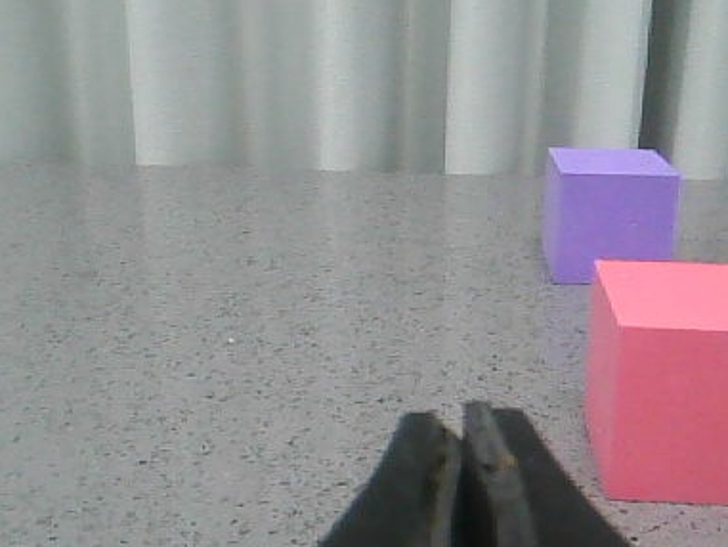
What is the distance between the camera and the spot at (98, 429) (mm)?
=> 346 mm
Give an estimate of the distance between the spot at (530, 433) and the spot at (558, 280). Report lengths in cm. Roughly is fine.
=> 38 cm
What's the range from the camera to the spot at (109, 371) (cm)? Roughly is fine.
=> 39 cm
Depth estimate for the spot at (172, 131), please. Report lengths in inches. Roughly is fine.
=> 28 in
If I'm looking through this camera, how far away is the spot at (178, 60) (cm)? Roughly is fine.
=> 70 cm
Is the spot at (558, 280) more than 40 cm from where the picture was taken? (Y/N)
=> Y
